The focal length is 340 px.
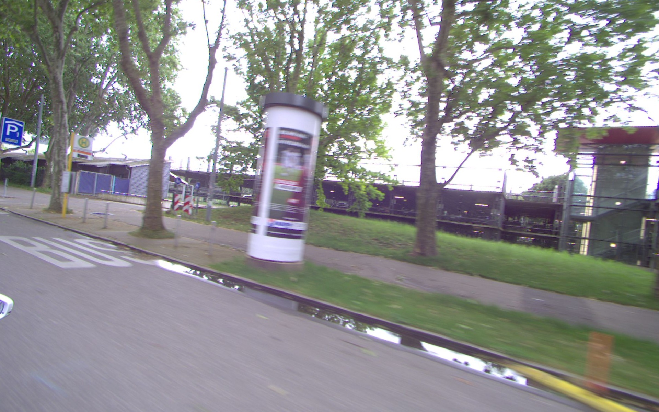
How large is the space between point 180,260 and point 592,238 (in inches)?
1104

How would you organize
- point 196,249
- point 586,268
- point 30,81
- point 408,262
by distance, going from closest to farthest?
1. point 196,249
2. point 408,262
3. point 586,268
4. point 30,81

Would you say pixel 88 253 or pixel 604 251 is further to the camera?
pixel 604 251

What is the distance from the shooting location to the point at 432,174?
532 inches

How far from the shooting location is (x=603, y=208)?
80.4 feet

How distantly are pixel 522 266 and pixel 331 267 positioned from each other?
8050mm

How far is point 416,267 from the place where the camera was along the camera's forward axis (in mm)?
11710

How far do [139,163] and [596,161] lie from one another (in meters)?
42.8

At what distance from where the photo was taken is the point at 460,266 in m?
12.2

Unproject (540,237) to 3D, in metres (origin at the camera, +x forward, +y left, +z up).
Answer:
(36.87, -22.76, -2.29)

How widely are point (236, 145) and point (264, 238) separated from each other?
23.2m

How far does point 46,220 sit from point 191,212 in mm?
8442

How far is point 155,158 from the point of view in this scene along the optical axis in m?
11.7

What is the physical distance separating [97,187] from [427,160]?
33.7 metres

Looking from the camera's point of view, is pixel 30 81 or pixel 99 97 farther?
pixel 30 81

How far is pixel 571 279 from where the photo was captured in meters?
11.6

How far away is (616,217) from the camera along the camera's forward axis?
25244 millimetres

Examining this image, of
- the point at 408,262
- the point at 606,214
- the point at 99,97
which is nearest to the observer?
the point at 408,262

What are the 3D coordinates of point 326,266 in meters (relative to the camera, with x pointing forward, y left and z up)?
(9.22, 0.11, -1.34)

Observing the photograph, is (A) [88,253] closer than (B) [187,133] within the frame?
Yes

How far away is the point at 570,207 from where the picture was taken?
2545cm

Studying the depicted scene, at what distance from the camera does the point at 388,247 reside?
1595 centimetres

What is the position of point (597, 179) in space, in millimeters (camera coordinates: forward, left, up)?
(25946, -20408, 2665)
